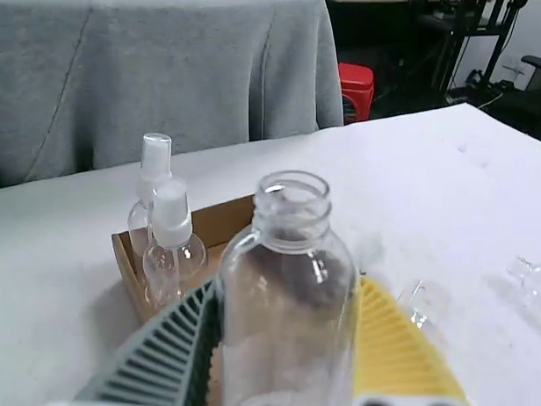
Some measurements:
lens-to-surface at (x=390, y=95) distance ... 224.2 cm
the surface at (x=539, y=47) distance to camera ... 211.9 cm
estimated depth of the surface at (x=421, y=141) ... 68.8 cm
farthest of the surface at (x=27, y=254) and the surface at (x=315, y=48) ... the surface at (x=315, y=48)
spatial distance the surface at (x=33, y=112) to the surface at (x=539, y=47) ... 249.1 cm
